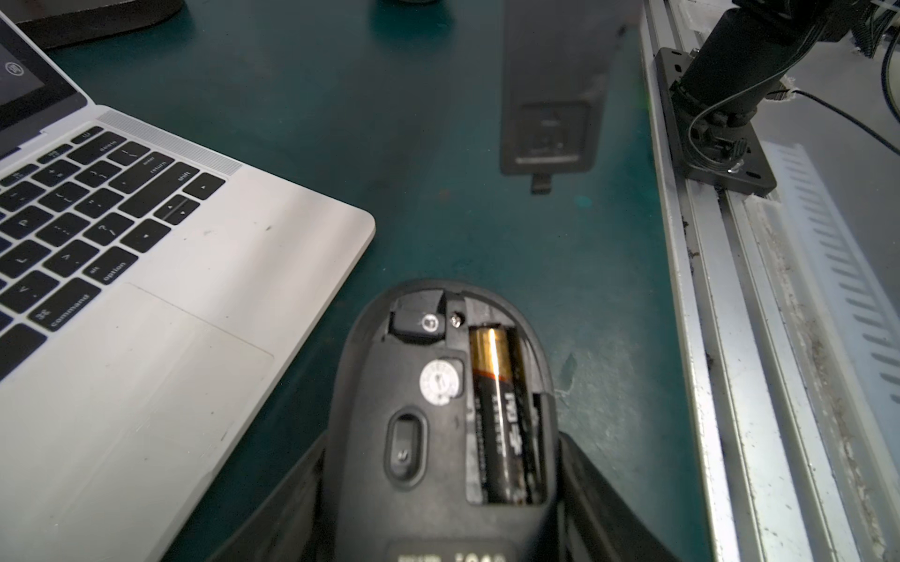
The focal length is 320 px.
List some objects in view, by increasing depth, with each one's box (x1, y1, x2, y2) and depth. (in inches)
1. AA battery: [469, 327, 528, 504]; 2.7 in
2. silver laptop: [0, 16, 375, 562]; 5.8 in

